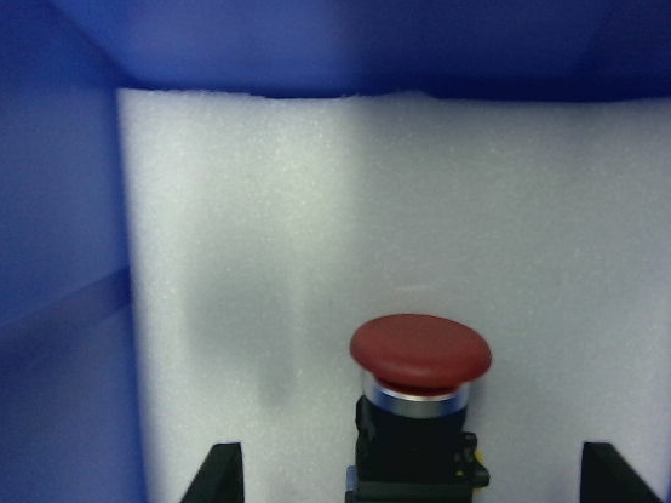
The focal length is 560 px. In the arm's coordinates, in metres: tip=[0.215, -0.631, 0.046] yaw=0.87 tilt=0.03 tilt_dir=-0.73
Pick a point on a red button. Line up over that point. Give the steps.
Red button: at (412, 350)
Where the gripper would land: (417, 454)
Gap right in the picture: about -0.001 m
Gap up in the picture: about 0.034 m
Picture right, in the arm's axes = (cos(yaw), sin(yaw)) = (cos(0.87), sin(0.87)) = (0.645, 0.764)
Picture up, in the arm's axes = (-sin(yaw), cos(yaw)) = (-0.764, 0.645)
Move = gap right * picture right + gap up * picture up = -0.001 * (0.645, 0.764) + 0.034 * (-0.764, 0.645) = (-0.027, 0.021) m
Goal = tip + move = (0.215, -0.631) + (-0.027, 0.021) = (0.188, -0.610) m
Length of the move = sqrt((-0.027)^2 + 0.021^2) = 0.034 m
Lined up already (within 0.02 m)? 0.034 >= 0.02, so no
